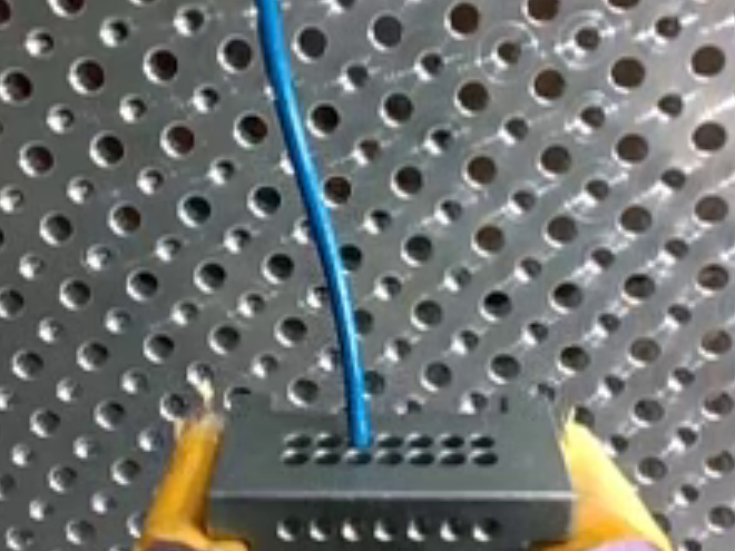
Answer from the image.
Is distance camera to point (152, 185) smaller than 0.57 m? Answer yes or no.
yes

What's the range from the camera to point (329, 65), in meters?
Point (329, 65) lies at roughly 0.266 m from the camera.

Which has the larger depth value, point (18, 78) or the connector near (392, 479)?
Of point (18, 78) and the connector near (392, 479), the camera is farther from point (18, 78).

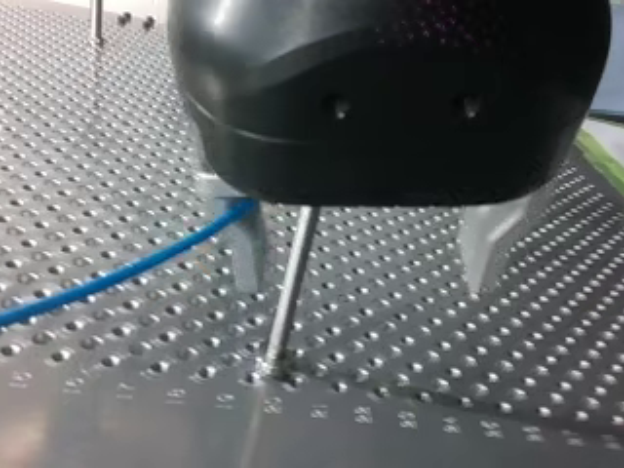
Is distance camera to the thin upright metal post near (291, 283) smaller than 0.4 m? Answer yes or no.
yes

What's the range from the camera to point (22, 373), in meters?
Point (22, 373) lies at roughly 0.237 m from the camera.

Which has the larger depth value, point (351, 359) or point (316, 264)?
Of point (351, 359) and point (316, 264), the camera is farther from point (316, 264).

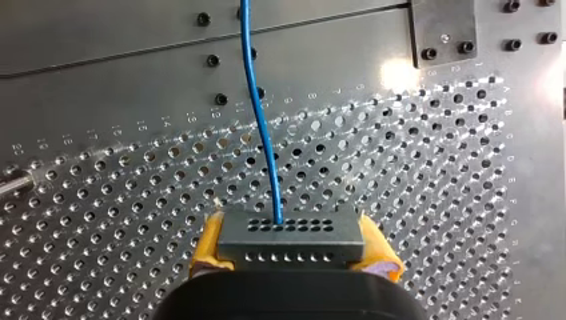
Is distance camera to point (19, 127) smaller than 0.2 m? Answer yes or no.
no

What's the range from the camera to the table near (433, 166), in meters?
The table near (433, 166) lies at roughly 0.348 m from the camera.

